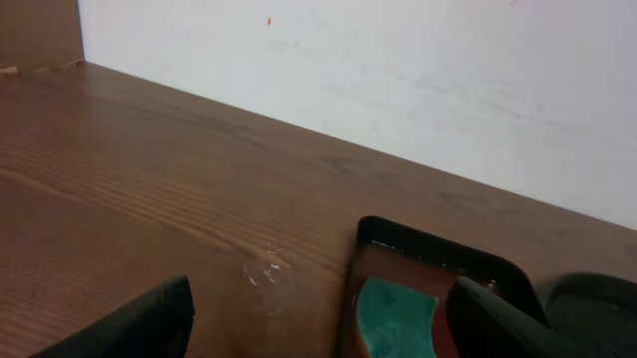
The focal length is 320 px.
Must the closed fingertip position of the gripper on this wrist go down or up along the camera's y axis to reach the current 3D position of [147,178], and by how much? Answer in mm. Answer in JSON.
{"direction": "up", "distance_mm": 35}

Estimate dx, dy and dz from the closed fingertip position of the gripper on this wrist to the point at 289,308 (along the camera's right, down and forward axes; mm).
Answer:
(-27, 80, 188)

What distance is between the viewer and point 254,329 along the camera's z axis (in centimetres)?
25.9

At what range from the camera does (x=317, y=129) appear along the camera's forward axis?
622mm

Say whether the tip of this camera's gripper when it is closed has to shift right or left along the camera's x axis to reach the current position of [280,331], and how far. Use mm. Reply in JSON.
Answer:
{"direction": "left", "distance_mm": 33}

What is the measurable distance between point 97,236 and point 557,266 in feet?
1.843

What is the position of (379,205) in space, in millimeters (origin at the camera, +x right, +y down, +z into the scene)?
(83, 37, 462)

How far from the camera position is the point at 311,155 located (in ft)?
1.767

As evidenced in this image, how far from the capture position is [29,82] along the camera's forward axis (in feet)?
1.671

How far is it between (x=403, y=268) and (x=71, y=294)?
30.3 centimetres

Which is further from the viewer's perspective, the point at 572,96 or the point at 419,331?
the point at 572,96

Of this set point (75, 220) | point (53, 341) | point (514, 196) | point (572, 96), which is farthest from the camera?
point (514, 196)

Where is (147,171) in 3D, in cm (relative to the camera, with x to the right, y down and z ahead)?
(-21.2, -1.0, 39.3)

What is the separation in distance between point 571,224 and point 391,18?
1.559 ft

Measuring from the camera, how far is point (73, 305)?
23.8cm

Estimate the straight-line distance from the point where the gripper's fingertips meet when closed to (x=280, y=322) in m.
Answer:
0.198

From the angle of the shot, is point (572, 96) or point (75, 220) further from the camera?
point (572, 96)

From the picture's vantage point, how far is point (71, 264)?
265 millimetres

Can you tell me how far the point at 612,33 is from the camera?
0.468 metres

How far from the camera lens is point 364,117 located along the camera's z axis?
0.594 m

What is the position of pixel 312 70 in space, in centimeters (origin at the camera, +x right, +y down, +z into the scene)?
(-1.6, -19.2, 56.7)

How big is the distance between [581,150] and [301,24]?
531mm

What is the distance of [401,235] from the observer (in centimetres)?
36.0

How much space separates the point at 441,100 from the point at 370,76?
0.129 m

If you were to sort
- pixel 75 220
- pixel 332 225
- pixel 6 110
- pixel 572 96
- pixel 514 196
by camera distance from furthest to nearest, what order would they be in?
pixel 514 196 > pixel 572 96 > pixel 6 110 > pixel 332 225 > pixel 75 220

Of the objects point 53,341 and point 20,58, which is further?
point 20,58

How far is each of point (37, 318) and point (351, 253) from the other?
0.893 ft
